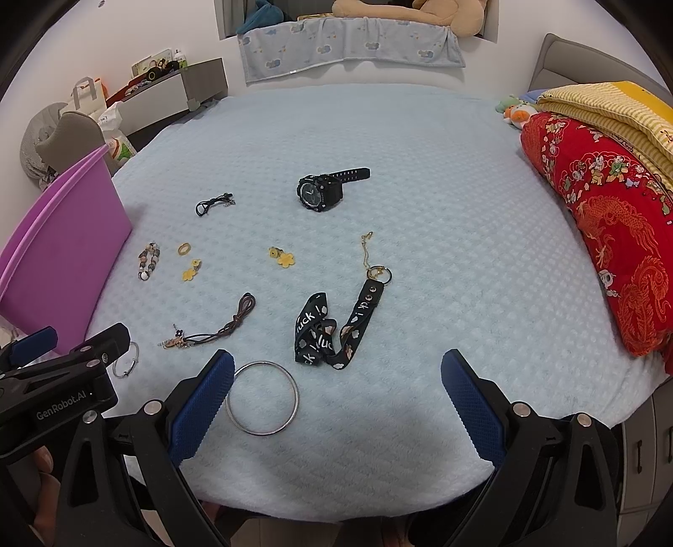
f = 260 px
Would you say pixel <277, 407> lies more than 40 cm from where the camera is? Nope
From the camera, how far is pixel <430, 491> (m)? I'd say 0.159 m.
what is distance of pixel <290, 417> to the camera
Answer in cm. The camera is 20.4 cm from pixel <290, 417>.
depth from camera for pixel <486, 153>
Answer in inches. Roughly 19.9 in.
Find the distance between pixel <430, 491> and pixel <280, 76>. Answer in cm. Around 155.5 cm, point to point.
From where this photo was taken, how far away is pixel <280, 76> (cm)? It's about 98.3 cm away.
